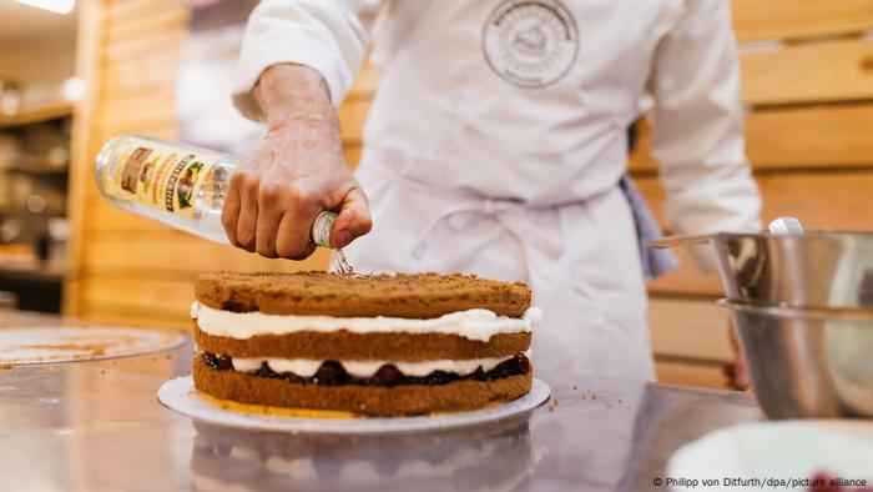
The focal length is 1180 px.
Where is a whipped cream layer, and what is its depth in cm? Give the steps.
Position in the image: (363, 325)
Edge pixels: (191, 315), (538, 322)
Apparent size = sqrt((538 - 191)^2 + (322 - 315)^2) = 347 px
Actual size ≈ 27.3 cm
Distance = focal length * actual size / apparent size = 1180 * 27.3 / 347 = 92.8 cm
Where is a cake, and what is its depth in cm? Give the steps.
Position in the image: (362, 342)
Edge pixels: (195, 337), (529, 345)
Apparent size = sqrt((529 - 195)^2 + (345 - 337)^2) = 334 px
Actual size ≈ 26.2 cm
Distance = focal length * actual size / apparent size = 1180 * 26.2 / 334 = 92.6 cm
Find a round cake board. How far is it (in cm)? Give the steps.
Position in the image: (213, 413)
Edge pixels: (157, 398), (543, 402)
Apparent size = sqrt((543 - 157)^2 + (402 - 398)^2) = 386 px
Actual size ≈ 29.4 cm
Distance = focal length * actual size / apparent size = 1180 * 29.4 / 386 = 89.9 cm
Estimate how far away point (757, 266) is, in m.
0.84
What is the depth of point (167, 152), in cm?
116.5
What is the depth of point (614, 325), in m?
1.36
